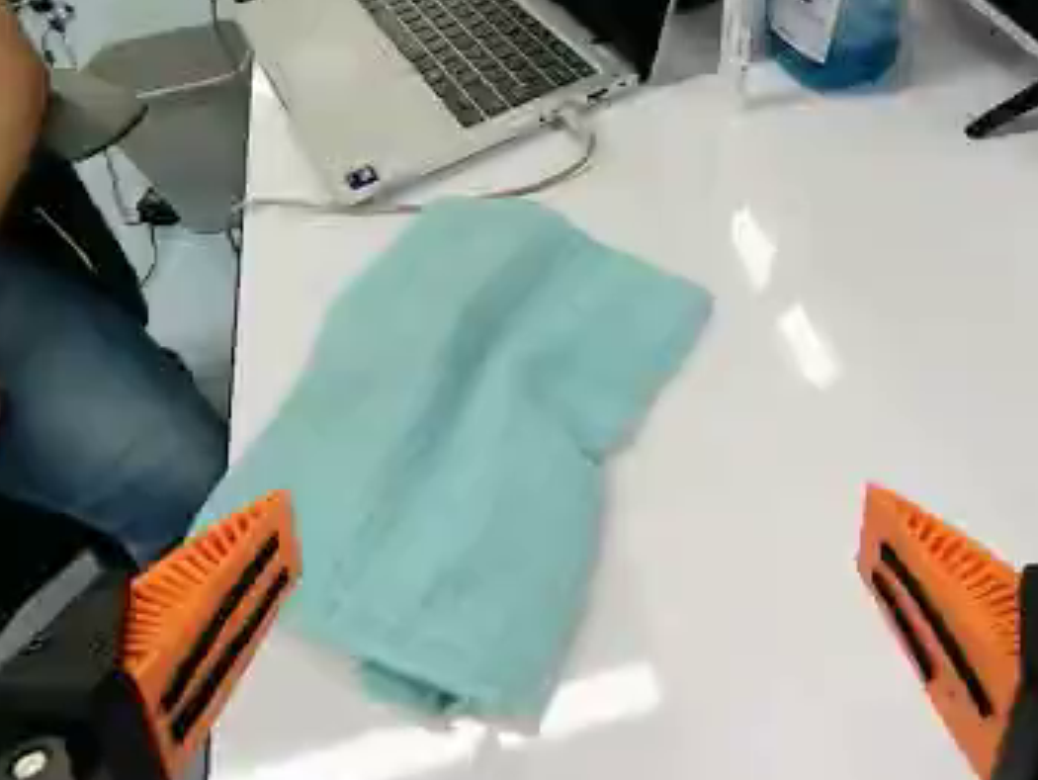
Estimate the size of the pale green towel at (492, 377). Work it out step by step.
Physical size ≈ 23.1 cm
Edges: (347, 661), (572, 222)
Size in the image = √((572 − 347)² + (661 − 222)²) = 493 px
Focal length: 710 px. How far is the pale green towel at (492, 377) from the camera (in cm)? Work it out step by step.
Distance from the camera = focal length × physical size ÷ size in the image = 710 × 23.1 ÷ 493 = 33.3 cm
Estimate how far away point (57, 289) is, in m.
0.67
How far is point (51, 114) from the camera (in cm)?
67.8
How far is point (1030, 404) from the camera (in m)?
0.31
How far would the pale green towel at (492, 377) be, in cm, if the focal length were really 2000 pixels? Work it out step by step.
Distance from the camera = focal length × physical size ÷ size in the image = 2000 × 23.1 ÷ 493 = 93.7 cm
